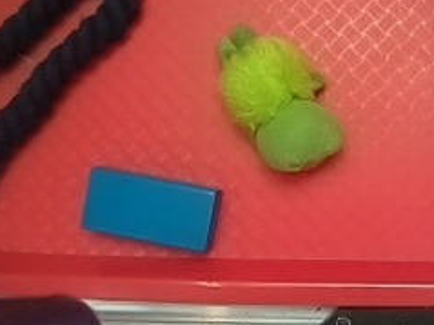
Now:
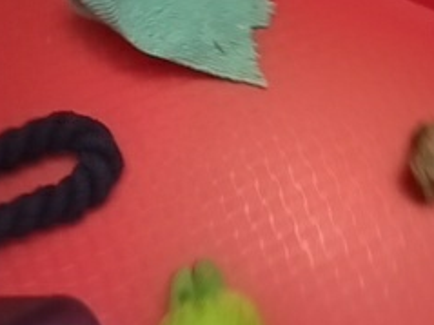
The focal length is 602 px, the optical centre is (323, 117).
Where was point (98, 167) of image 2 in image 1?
out of view
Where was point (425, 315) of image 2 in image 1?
out of view
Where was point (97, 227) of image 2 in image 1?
[142, 36]
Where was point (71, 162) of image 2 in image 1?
out of view
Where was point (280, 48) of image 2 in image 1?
out of view
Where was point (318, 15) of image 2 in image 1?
out of view
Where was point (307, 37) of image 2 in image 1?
out of view
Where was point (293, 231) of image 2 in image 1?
out of view
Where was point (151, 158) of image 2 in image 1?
out of view
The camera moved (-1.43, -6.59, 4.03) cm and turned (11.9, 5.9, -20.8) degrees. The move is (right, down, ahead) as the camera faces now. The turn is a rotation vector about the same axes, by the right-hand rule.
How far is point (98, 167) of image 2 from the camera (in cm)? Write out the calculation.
Match in image 1: out of view, so can't triangulate
Depth by eye ≈ 26.9 cm
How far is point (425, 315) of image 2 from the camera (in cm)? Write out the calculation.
Match in image 1: out of view, so can't triangulate
Depth by eye ≈ 28.0 cm
